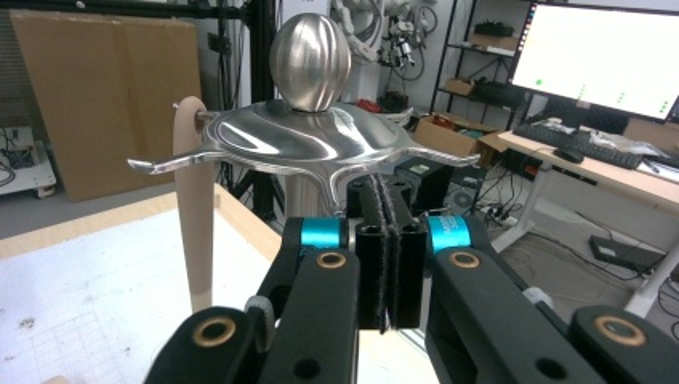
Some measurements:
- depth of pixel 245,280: 2 ft.
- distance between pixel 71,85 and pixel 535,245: 8 ft.
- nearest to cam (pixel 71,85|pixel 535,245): Pixel 71,85.
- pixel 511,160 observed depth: 9 ft.
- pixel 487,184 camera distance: 8 ft.
